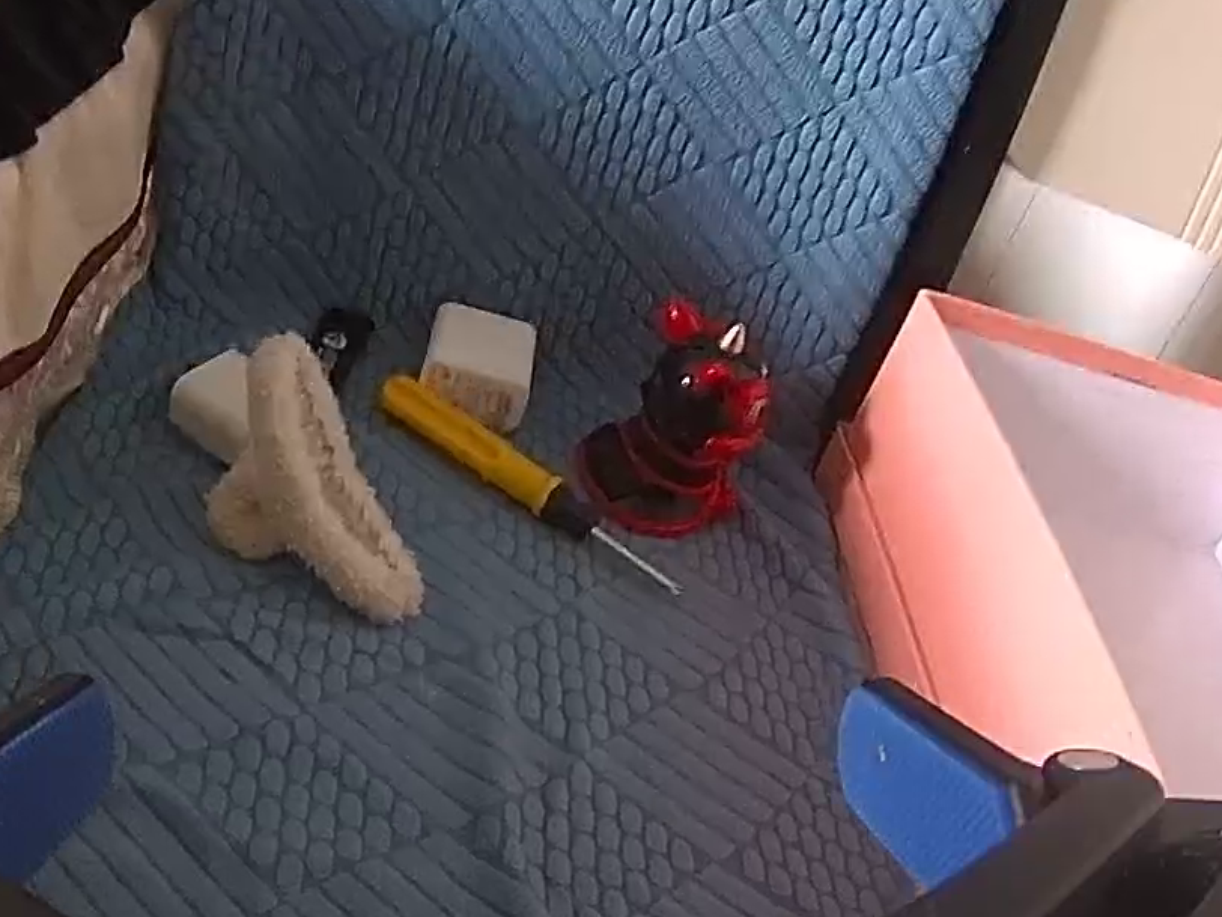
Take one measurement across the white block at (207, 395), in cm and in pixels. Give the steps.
Actual size ≈ 4.1 cm
Edges: (207, 359), (207, 455)
Apparent size = 455 - 359 = 96 px
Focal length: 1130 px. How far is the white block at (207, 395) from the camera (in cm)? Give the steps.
Distance = focal length × actual size / apparent size = 1130 × 4.1 / 96 = 48.3 cm
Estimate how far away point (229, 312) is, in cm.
53.8
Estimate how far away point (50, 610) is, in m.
0.377
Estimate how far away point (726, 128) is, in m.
0.490
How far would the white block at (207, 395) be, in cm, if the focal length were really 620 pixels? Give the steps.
Distance = focal length × actual size / apparent size = 620 × 4.1 / 96 = 26.5 cm
